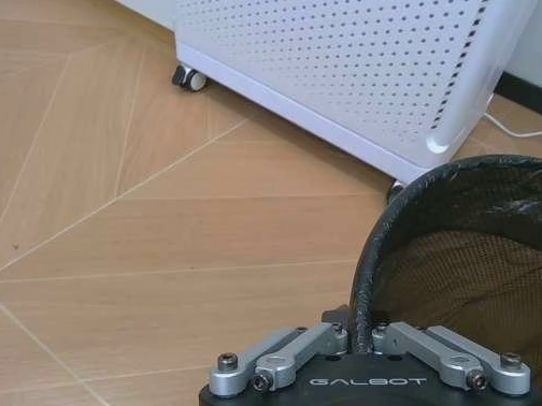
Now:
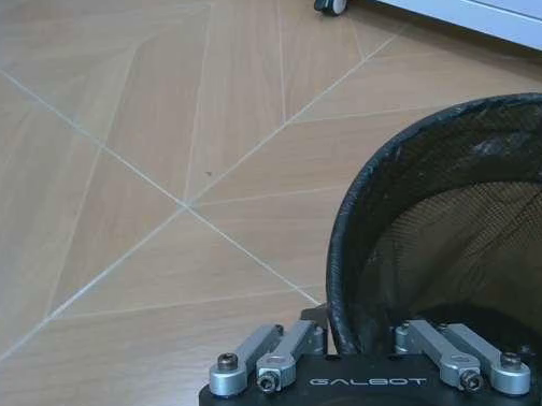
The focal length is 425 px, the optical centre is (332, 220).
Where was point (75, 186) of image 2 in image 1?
out of view
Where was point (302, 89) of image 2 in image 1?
[141, 164]
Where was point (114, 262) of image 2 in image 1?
out of view
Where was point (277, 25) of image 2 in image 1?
[134, 92]
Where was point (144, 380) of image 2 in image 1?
out of view
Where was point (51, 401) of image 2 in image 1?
out of view
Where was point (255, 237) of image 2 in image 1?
[50, 323]
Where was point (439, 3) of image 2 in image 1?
[280, 103]
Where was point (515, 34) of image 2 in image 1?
[340, 142]
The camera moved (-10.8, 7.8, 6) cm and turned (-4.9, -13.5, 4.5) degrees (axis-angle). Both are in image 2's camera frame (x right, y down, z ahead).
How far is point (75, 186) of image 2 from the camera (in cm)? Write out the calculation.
Same point in image 1: out of view, so can't triangulate
Depth ≈ 59.9 cm
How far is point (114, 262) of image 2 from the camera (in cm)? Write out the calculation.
Same point in image 1: out of view, so can't triangulate
Depth ≈ 51.3 cm
